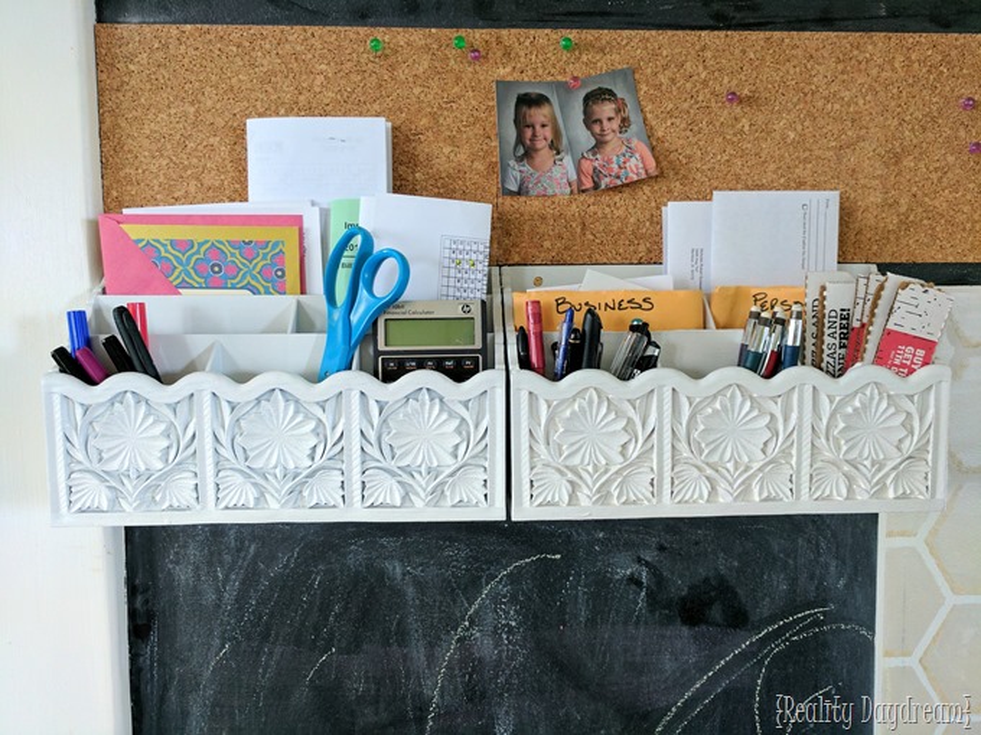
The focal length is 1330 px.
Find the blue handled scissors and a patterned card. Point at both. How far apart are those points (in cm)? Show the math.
Blue handled scissors: pixel (355, 297), depth ≈ 102.2 cm
Patterned card: pixel (222, 255), depth ≈ 106.5 cm
Difference across the image ≈ 11.6 cm
Depth difference = 106.5 − 102.2 = 4.3 cm
Distance = √(difference across the image² + depth difference²) = √(11.6² + 4.3²) = 12.4 cm
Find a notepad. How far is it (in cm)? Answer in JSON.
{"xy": [318, 157], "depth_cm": 109.4}
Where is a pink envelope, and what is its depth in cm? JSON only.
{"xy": [143, 268], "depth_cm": 106.4}
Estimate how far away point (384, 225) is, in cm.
106.6
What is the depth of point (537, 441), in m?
0.999
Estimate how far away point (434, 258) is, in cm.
107.5
